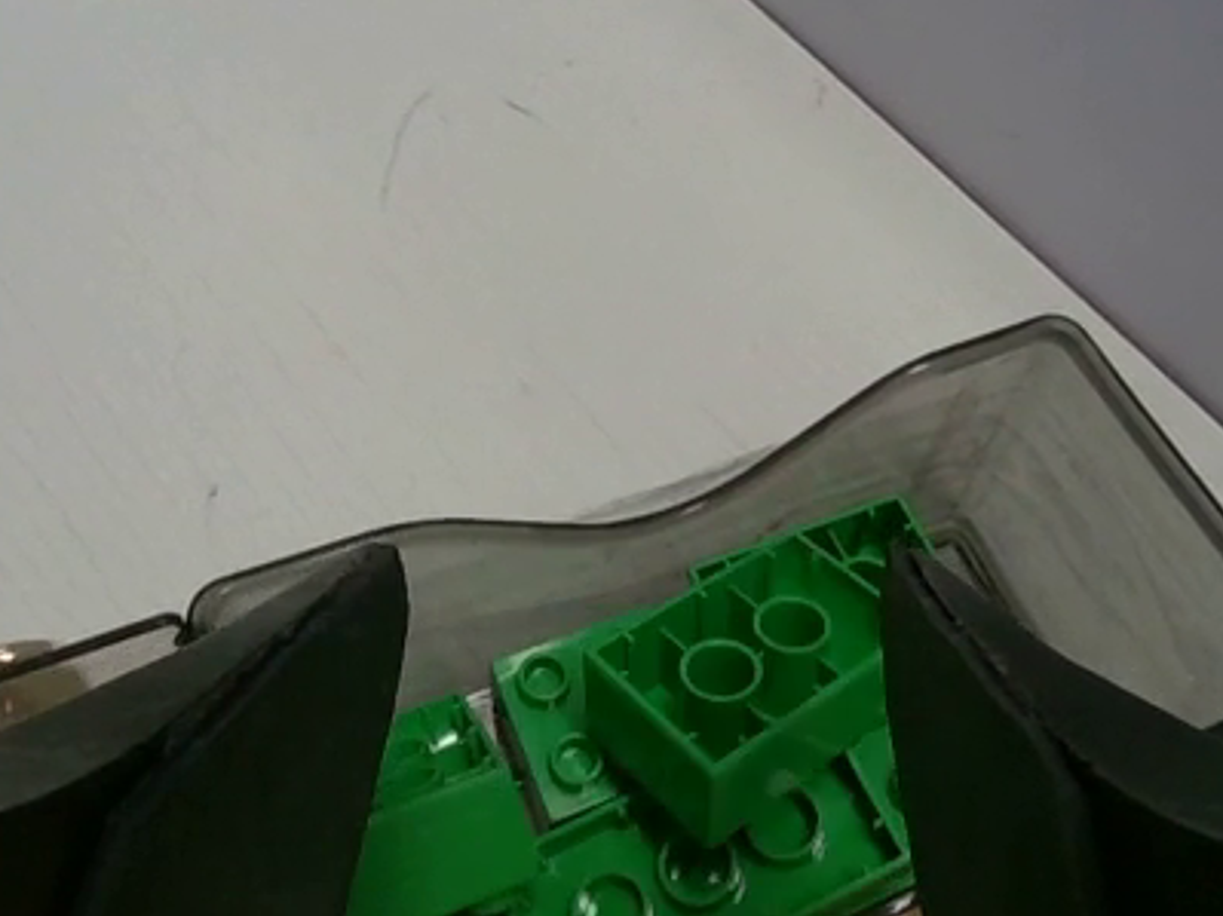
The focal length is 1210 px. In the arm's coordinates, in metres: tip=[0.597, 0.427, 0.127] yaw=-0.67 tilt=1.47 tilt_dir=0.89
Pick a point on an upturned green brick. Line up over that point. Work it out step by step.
Upturned green brick: at (734, 687)
Spot straight below the gripper: (606, 709)
Offset right in the image ≈ 0.021 m
Offset up in the image ≈ 0.006 m
Image right, in the arm's axes = (cos(yaw), sin(yaw)) = (cos(-0.67), sin(-0.67)) = (0.784, -0.621)
Image up, in the arm's axes = (-sin(yaw), cos(yaw)) = (0.621, 0.784)
Move = offset right × image right + offset up × image up = 0.021 × (0.784, -0.621) + 0.006 × (0.621, 0.784) = (0.020, -0.008) m
Target = tip + move = (0.597, 0.427) + (0.020, -0.008) = (0.617, 0.419) m
Length of the move = √(0.020² + (-0.008)²) = 0.022 m
Lined up before the move (within 0.02 m)? 0.022 ≥ 0.02, so no
